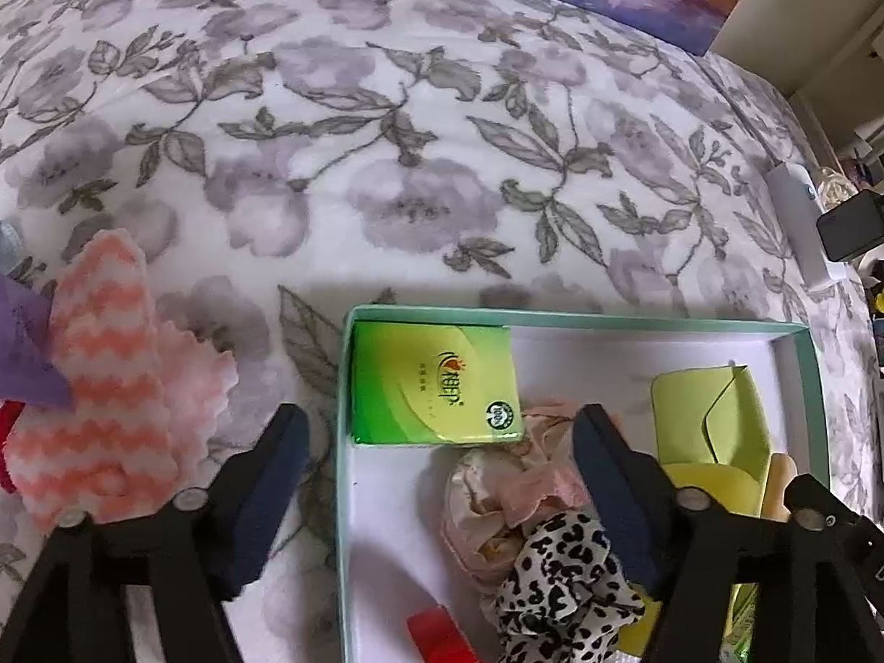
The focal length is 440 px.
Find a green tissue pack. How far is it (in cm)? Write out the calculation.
Position in the image: (425, 384)
Edges: (351, 383), (515, 383)
Size in pixels = 515 - 351 = 164 px
True size ≈ 6.3 cm
Distance from the camera = focal length · true size / size in pixels = 440 · 6.3 / 164 = 16.9 cm
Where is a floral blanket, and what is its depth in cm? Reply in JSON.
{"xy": [309, 139], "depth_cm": 21.9}
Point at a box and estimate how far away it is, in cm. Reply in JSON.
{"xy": [397, 567], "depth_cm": 15.6}
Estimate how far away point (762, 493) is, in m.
0.167
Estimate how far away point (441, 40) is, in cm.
27.3
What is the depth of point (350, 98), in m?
0.234
